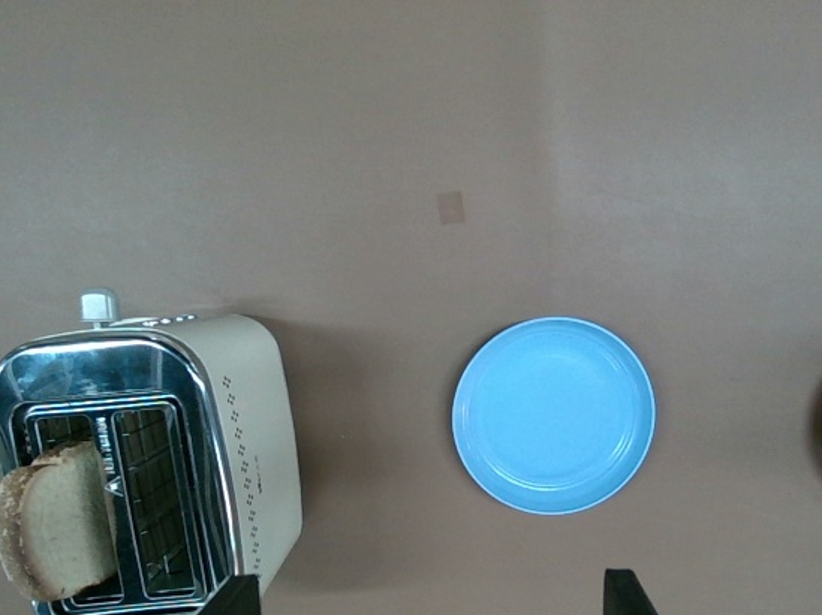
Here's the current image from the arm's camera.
Q1. How far forward of the tool tip is the bread slice @ (51, 516), along the tool axis?
(A) 41 centimeters
(B) 21 centimeters
A1. B

Q2. What left-right shift would put the TCP in line with the bread slice @ (51, 516)?
(A) 27 centimeters to the right
(B) 27 centimeters to the left
A2. B

Q3. teleop check: sideways distance from claw to the toaster @ (180, 397)?
(A) 19 centimeters to the right
(B) 19 centimeters to the left
A3. B

Q4. Relative to my gripper, is the blue plate @ (553, 412) on the left or the right?
(A) right
(B) left
A4. A

